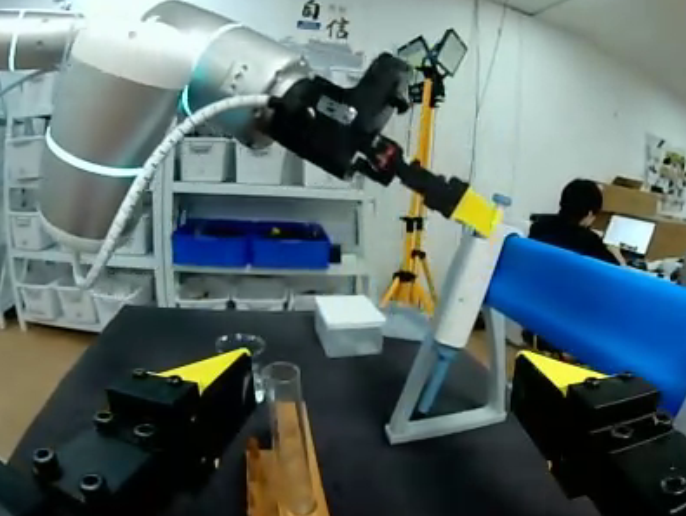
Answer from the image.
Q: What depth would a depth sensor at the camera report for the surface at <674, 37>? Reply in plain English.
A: From where the picture was taken, the surface at <674, 37> is about 1.75 m away.
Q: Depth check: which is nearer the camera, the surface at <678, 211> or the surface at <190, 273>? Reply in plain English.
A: In the depth comparison of the surface at <678, 211> and the surface at <190, 273>, the closer one is the surface at <190, 273>.
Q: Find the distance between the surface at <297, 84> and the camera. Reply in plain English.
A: The camera is separated from the surface at <297, 84> by 0.27 m.
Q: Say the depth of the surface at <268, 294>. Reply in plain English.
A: The camera's distance to the surface at <268, 294> comes out to 2.16 m.
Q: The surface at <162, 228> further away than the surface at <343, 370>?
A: Yes.
